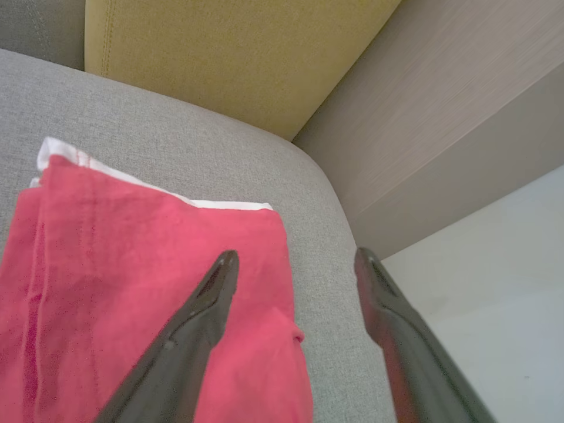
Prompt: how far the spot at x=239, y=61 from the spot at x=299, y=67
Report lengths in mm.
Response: ~72 mm

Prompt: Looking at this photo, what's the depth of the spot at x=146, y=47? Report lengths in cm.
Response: 31.9 cm, roughly.

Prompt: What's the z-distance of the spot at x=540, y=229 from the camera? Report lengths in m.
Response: Looks like 0.387 m.

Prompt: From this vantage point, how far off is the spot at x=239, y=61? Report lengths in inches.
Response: It's roughly 13.3 in from the lens.

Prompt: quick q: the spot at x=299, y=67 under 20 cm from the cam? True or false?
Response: false

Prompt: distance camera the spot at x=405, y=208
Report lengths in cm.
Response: The spot at x=405, y=208 sits about 40.3 cm away.

